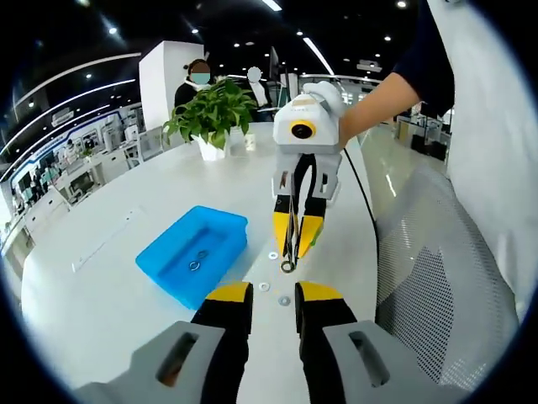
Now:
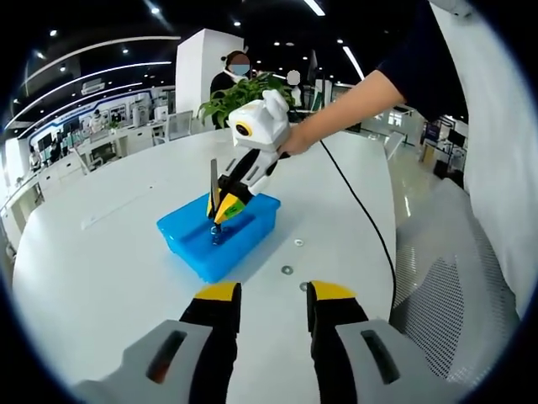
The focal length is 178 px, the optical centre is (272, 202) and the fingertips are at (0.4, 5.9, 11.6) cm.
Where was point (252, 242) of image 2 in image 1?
[228, 263]
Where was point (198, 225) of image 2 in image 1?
[176, 252]
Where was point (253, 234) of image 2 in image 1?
[227, 254]
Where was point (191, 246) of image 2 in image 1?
[171, 275]
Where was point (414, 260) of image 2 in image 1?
[396, 251]
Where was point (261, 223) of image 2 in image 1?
[233, 242]
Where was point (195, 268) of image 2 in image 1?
[177, 297]
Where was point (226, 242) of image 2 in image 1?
[203, 267]
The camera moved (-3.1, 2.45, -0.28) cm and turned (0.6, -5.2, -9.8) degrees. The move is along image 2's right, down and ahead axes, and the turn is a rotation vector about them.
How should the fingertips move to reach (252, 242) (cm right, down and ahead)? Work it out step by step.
Match in image 1: (228, 263)
Lens distortion: too large to triangulate
Depth by eye ≈ 26.0 cm
Right of the camera ≈ -3.0 cm
Down from the camera ≈ 6.0 cm
Offset = (right, down, depth) − fingertips = (-3.0, 6.0, 26.0) − (0.4, 5.9, 11.6) = (-3.4, 0.1, 14.4) cm
Between the fingers? no
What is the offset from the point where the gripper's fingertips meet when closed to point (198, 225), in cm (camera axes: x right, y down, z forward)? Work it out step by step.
Match in image 1: (176, 252)
Lens distortion: too large to triangulate
Depth by eye ≈ 29.2 cm
Right of the camera ≈ -13.0 cm
Down from the camera ≈ 3.9 cm
Offset = (right, down, depth) − fingertips = (-13.0, 3.9, 29.2) − (0.4, 5.9, 11.6) = (-13.4, -2.0, 17.6) cm
Between the fingers? no
